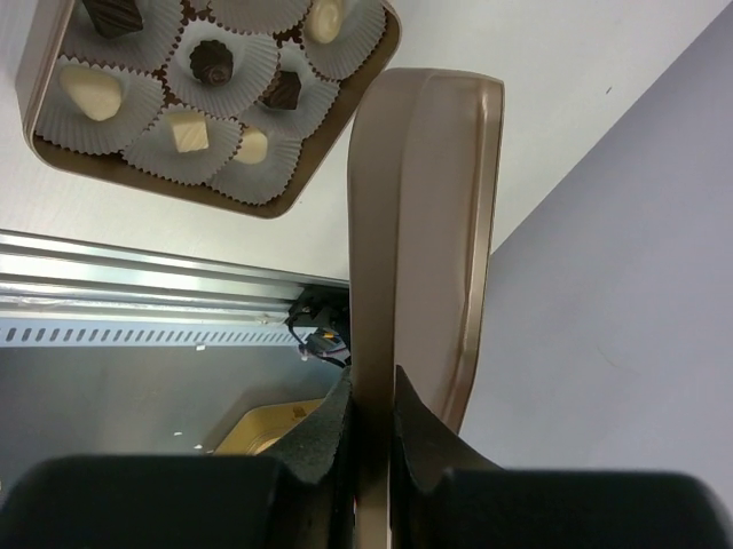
The brown lid at <426, 229> is at a depth of 18.7 centimeters.
For the chocolate at <212, 60> versus the surface at <564, 74>, the deeper object is the surface at <564, 74>.
In terms of distance to the camera, between the surface at <136, 289> and the surface at <318, 287> the larger belongs to the surface at <318, 287>.
In this image, the depth of the surface at <501, 342> is roughly 81.0 centimeters.
In camera coordinates, the surface at <33, 414> has a depth of 52.0 centimeters.
